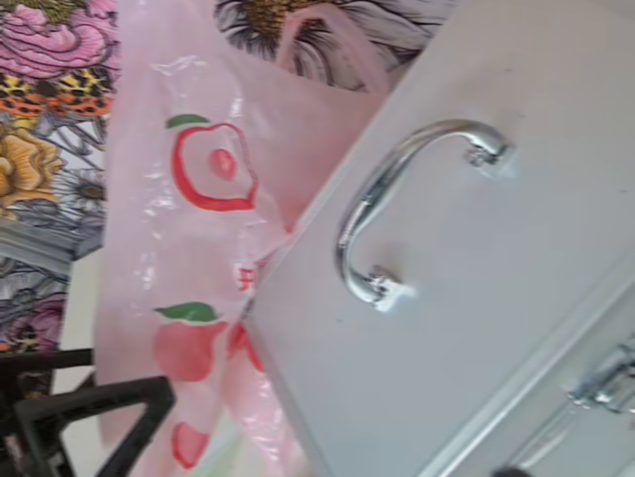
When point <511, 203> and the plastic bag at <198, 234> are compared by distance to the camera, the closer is point <511, 203>.
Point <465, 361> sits 28.5 cm from the camera.
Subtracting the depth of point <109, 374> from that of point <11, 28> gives 14.1 cm.
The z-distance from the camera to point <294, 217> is 38.6 cm.
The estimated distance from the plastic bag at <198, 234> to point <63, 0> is 26.4 cm.
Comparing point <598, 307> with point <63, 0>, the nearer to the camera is point <598, 307>.
